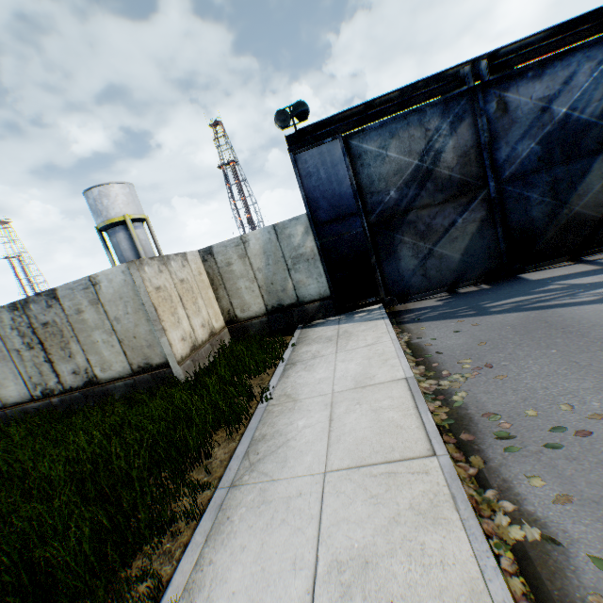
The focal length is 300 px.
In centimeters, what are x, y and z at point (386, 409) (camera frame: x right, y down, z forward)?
(130, 165, 460)

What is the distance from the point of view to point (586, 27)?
7.94 metres

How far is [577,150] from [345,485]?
35.8 ft

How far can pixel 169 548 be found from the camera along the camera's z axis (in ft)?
11.8

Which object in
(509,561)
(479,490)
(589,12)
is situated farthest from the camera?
(589,12)

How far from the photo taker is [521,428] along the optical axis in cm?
374

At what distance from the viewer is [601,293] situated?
6.50 meters

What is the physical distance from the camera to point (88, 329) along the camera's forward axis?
27.3ft

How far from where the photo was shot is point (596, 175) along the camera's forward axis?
337 inches

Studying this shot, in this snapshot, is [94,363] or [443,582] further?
[94,363]

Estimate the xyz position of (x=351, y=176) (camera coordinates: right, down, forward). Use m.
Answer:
(1.58, -3.90, 9.42)

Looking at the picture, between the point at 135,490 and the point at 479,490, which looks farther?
the point at 135,490

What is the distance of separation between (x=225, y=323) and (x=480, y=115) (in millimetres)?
10406

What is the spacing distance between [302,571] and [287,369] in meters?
4.62

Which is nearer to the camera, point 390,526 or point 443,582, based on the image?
point 443,582

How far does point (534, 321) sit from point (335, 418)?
186 inches

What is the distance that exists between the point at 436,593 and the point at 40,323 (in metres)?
10.6

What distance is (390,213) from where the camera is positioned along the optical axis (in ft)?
31.6

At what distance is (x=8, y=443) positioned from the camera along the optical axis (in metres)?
7.31

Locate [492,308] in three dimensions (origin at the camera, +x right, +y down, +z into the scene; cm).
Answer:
(476, 18, 752)

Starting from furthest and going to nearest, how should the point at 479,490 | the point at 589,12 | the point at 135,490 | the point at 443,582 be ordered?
the point at 589,12
the point at 135,490
the point at 479,490
the point at 443,582

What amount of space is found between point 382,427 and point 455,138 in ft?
28.6

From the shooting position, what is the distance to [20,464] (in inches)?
232
